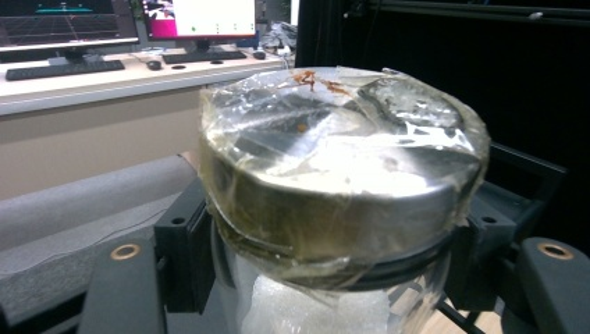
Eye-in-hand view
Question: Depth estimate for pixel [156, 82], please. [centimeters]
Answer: 133.8 cm

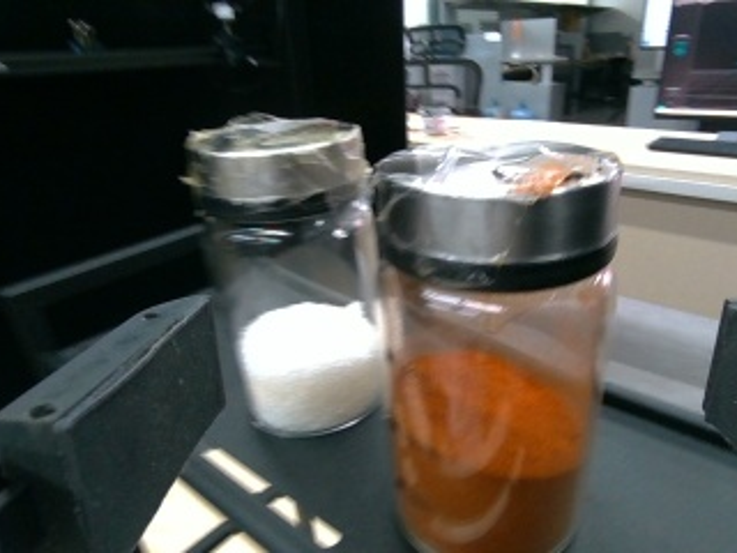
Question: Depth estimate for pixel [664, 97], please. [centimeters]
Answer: 160.3 cm

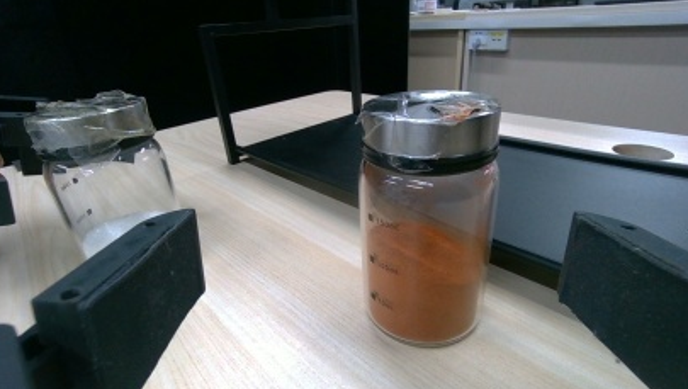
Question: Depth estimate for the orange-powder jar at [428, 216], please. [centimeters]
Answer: 16.3 cm

